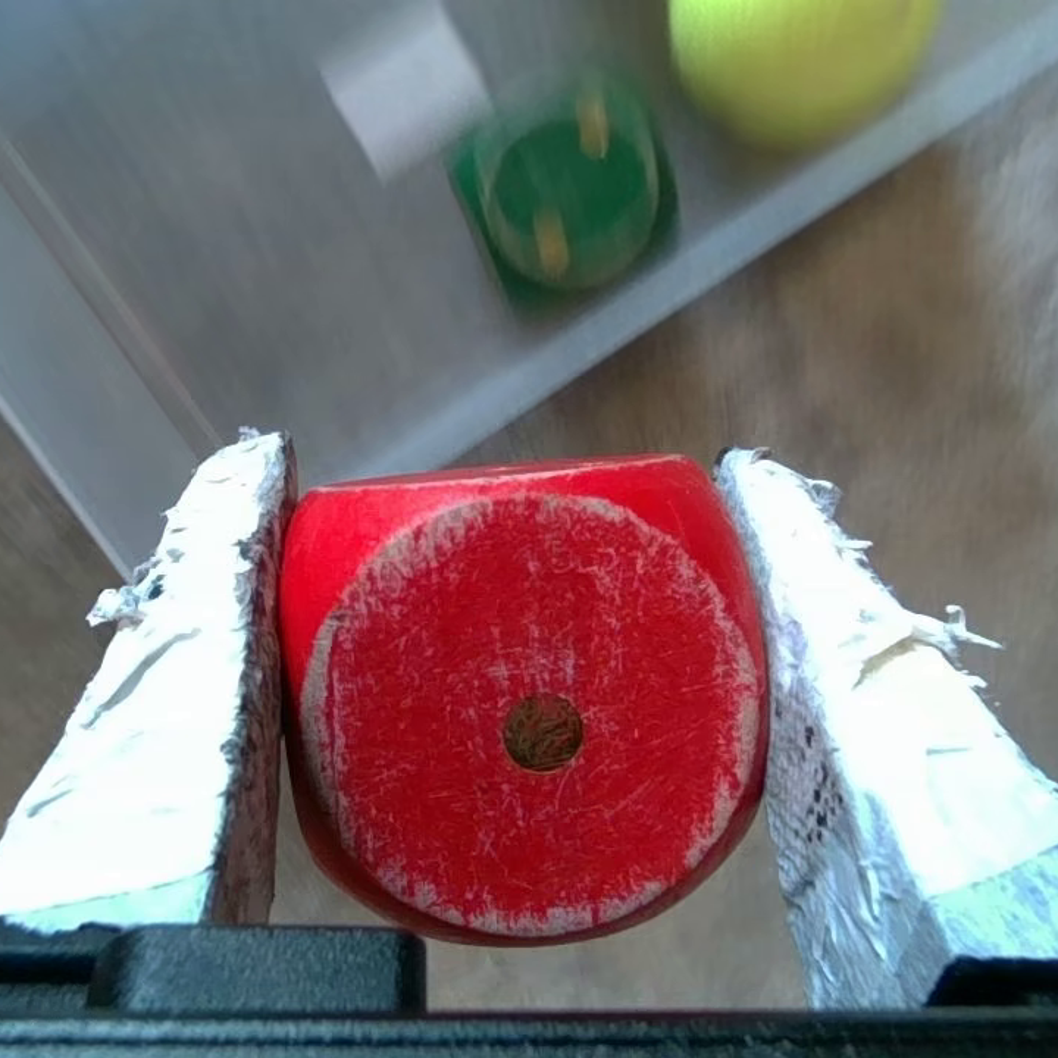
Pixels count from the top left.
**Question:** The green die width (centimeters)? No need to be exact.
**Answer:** ~5 centimeters.

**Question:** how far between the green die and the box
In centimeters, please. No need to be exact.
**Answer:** ~16 centimeters.

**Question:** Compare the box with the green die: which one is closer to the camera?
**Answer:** The green die.

